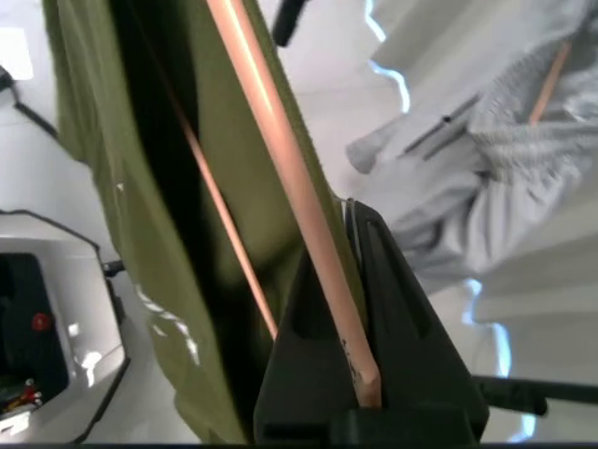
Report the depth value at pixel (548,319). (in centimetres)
The camera is separated from pixel (548,319) by 110.4 cm.
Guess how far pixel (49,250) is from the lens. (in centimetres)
Pixel (49,250) has a depth from the camera of 80.1 cm.
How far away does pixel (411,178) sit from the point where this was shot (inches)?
From where the picture was taken, pixel (411,178) is about 20.3 in away.
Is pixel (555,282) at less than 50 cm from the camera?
No
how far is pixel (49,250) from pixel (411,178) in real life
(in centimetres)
A straight line from pixel (411,178) to pixel (49,250) would be 70.7 cm long.
